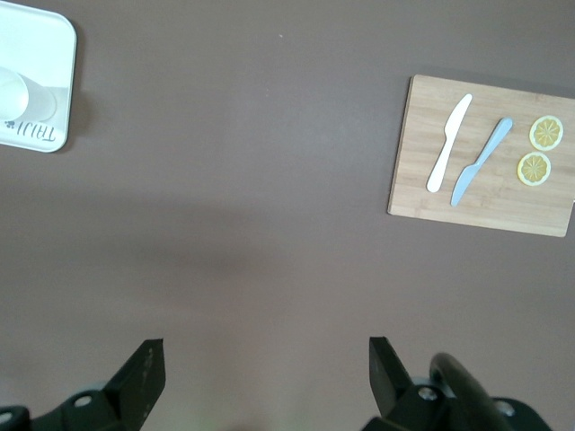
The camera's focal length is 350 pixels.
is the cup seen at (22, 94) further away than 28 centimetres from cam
yes
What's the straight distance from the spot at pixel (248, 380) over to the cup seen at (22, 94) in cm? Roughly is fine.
around 62 centimetres
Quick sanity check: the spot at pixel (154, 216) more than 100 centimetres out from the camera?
no
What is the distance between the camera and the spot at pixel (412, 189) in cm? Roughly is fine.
around 61 centimetres
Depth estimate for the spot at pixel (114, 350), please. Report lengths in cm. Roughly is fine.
around 65 centimetres
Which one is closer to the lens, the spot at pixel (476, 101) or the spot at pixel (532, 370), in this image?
the spot at pixel (476, 101)
